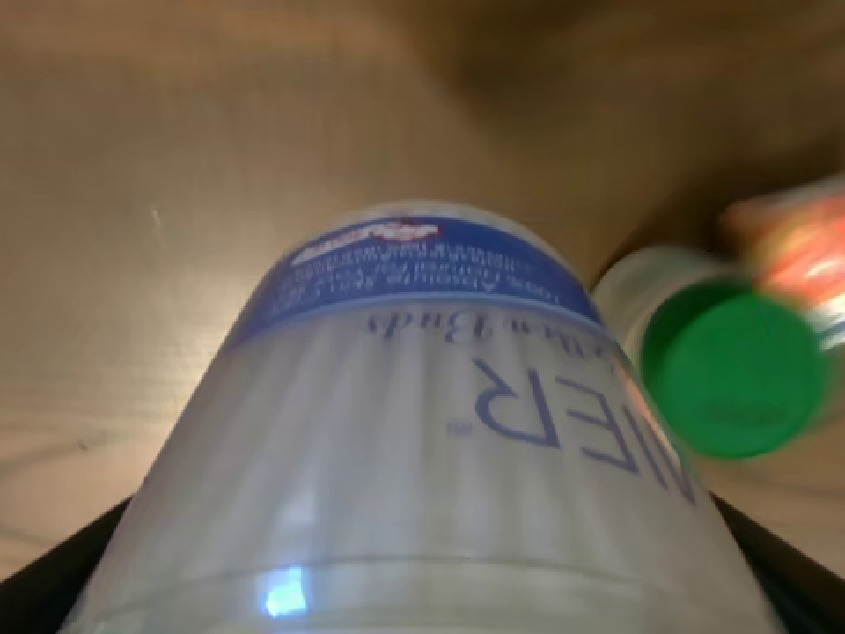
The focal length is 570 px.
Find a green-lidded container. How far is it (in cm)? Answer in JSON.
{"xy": [736, 367], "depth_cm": 20.0}
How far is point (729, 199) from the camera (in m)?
0.273
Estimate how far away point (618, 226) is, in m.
0.276
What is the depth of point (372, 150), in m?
0.262
